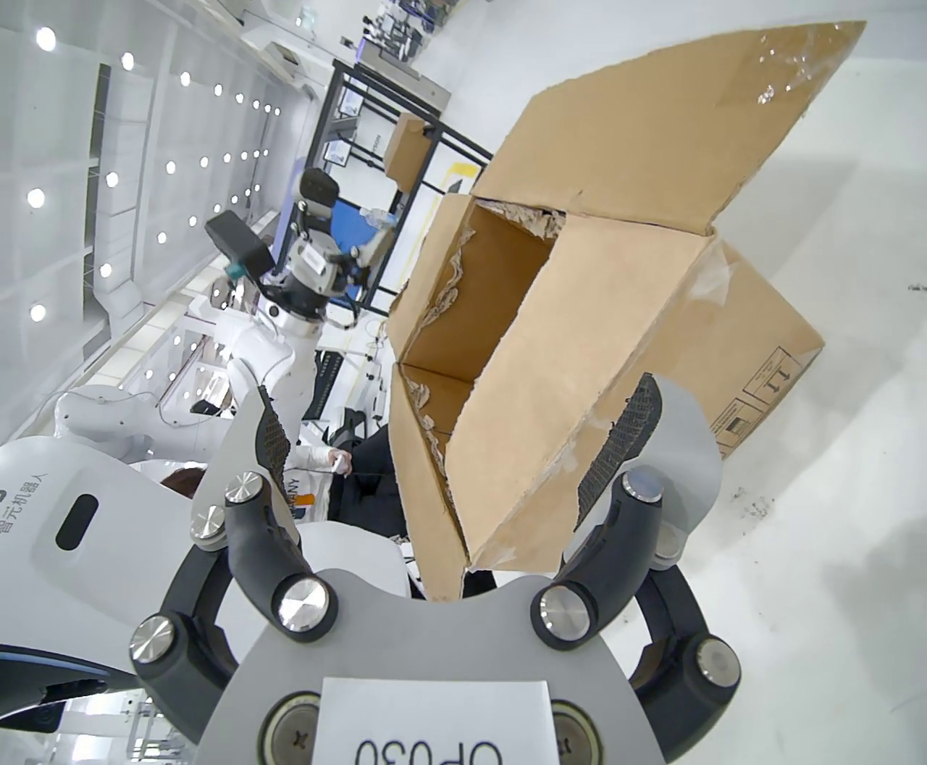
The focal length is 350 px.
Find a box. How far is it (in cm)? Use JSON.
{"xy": [407, 150], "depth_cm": 124.0}
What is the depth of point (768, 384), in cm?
19.9
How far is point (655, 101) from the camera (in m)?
0.188
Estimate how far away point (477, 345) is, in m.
0.490
